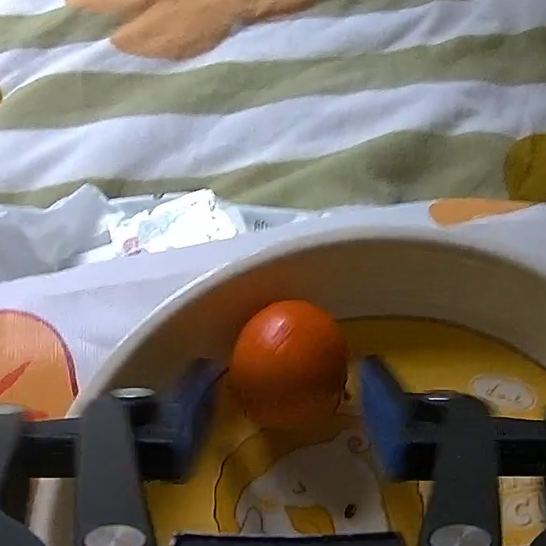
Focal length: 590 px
> Looking at this photo, what's the depth of the small orange mandarin at column 287, row 369? Roughly is fine.
6 inches
> Find the distance between the flowered quilt at column 274, row 23 and the camera. Roughly is fine.
24 inches
> Not the length, the width: how wide is the small orange mandarin at column 287, row 369? Roughly is fine.
1 inch
